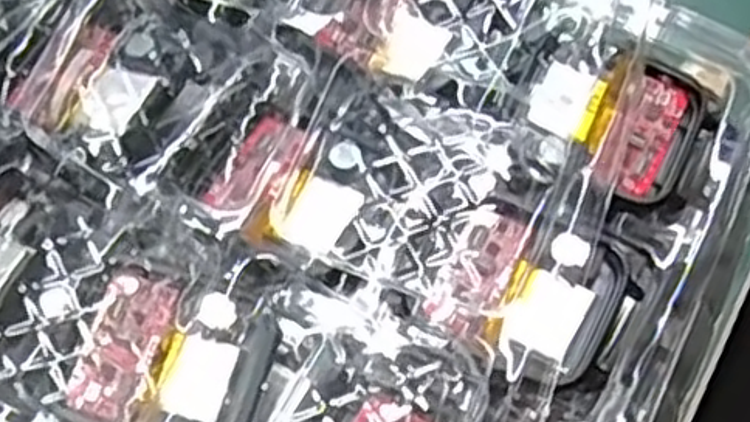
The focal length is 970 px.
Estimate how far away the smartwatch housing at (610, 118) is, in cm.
22.2
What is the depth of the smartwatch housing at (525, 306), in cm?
21.1
